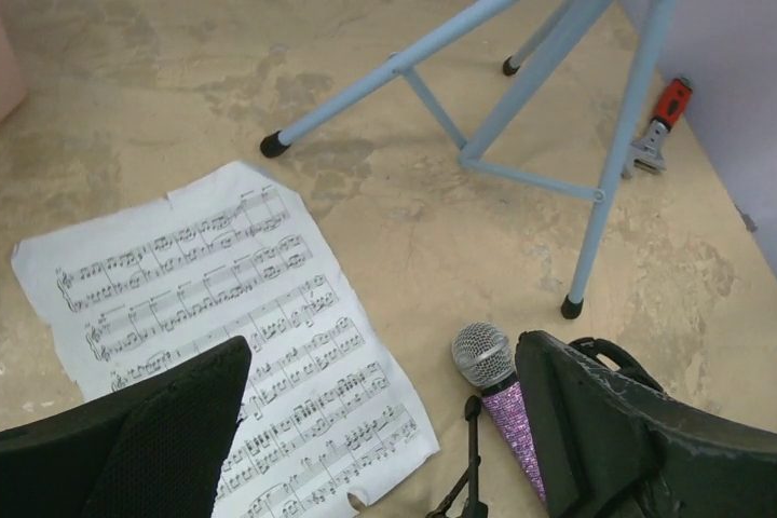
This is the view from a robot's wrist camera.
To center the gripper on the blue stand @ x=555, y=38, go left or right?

right

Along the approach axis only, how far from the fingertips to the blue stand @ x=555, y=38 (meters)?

0.246 meters

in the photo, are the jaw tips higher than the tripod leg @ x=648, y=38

no

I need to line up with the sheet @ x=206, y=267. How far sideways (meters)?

left by 0.160 meters

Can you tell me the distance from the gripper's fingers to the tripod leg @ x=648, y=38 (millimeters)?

251 millimeters

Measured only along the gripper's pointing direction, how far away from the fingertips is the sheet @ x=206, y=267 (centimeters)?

16.7 centimeters

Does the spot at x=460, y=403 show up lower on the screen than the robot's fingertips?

yes

